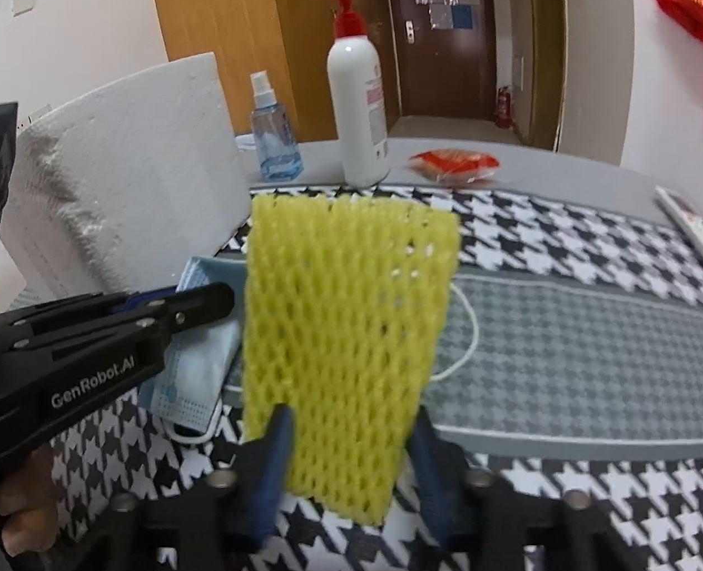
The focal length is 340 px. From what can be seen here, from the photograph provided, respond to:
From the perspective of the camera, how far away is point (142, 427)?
149mm

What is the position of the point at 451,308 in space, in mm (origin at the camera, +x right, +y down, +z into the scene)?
(57, 13, 188)

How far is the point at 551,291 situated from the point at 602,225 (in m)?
0.127

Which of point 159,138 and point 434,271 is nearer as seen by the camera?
point 434,271

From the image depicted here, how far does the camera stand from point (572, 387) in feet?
0.452

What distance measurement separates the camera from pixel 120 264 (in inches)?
6.76

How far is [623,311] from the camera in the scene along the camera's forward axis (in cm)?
16.8

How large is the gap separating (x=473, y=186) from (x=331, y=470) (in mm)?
281

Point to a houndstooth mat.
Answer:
(599, 347)

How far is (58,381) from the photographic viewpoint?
0.211 feet

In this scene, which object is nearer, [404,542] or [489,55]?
[404,542]

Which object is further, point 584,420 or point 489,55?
point 489,55

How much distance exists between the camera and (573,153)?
1388 millimetres

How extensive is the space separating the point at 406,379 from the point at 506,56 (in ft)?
12.565

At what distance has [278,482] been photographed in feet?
0.260

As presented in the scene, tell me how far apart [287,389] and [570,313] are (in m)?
0.166

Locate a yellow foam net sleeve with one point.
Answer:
[349, 325]

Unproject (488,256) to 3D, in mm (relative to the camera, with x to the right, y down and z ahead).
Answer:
(94, -22, 221)

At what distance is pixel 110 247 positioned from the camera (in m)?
0.162
